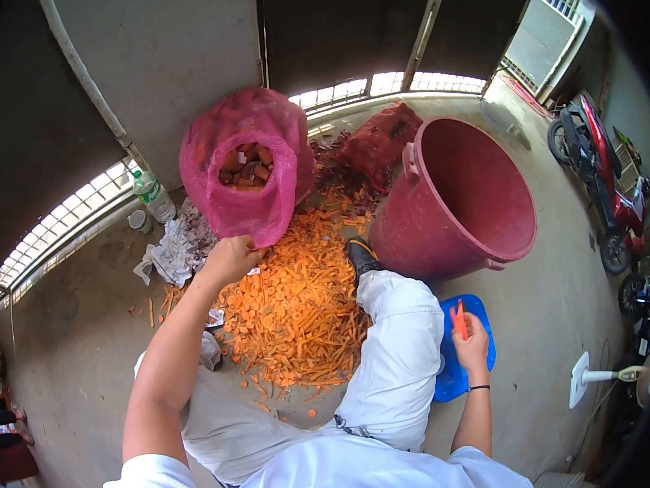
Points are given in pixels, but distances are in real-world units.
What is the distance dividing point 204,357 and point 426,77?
1999 millimetres

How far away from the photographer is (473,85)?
1638 millimetres

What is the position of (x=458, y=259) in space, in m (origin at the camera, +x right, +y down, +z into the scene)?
(0.340, 0.038, 0.567)

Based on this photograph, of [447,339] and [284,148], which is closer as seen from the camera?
[447,339]

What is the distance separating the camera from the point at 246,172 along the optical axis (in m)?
0.729

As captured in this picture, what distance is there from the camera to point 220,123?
25.77 inches

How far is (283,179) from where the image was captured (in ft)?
2.107

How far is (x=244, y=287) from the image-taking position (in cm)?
82.2

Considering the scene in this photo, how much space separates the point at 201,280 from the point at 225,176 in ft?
1.378

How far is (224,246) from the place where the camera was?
0.419 meters

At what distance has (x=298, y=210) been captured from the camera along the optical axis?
1.016m

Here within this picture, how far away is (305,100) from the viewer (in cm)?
108.1

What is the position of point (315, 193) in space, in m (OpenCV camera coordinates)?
(-0.037, -0.217, 1.058)

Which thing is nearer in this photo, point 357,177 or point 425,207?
point 425,207

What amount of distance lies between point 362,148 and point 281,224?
1.815ft

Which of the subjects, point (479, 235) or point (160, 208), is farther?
point (160, 208)

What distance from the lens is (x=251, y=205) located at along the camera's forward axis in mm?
697

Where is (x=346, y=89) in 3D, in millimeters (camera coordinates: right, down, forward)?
(135, -823, 1152)

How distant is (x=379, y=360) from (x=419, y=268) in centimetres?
36.3

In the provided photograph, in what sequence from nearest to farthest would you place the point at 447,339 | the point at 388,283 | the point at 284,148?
the point at 388,283, the point at 447,339, the point at 284,148

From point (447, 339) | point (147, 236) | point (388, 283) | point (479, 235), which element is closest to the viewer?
point (388, 283)

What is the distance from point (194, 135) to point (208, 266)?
1.544 feet

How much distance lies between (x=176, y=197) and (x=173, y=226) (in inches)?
10.42
